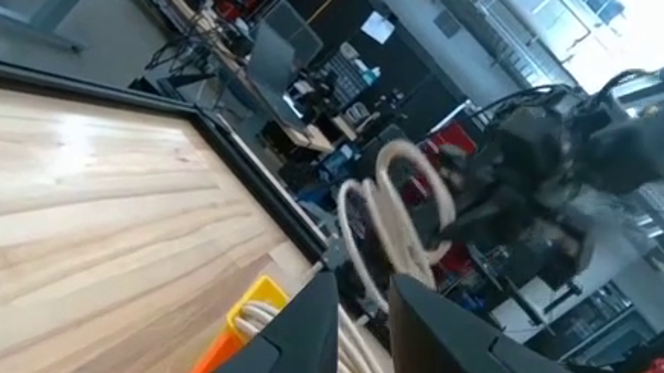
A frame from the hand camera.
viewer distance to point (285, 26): 111 inches
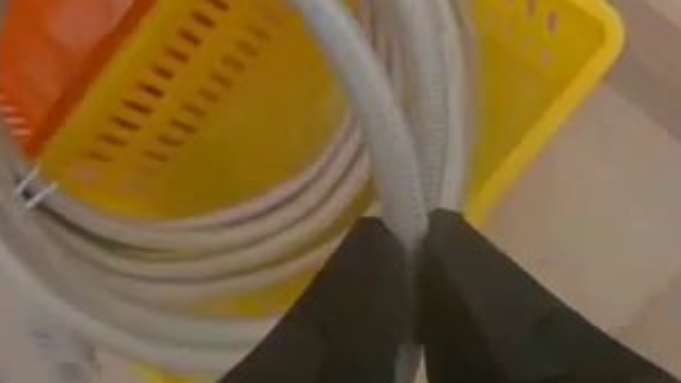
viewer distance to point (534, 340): 3 inches
